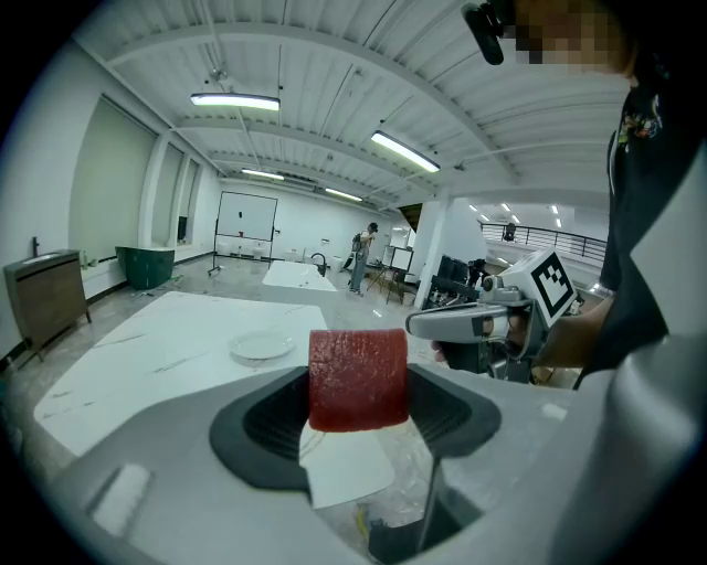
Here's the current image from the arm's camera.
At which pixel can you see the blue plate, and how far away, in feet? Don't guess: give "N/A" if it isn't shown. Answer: N/A
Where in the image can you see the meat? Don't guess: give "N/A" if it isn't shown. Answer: (356, 379)
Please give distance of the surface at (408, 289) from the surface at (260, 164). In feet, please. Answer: ~16.7 ft.
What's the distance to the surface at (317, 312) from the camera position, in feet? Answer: ~2.4 ft.
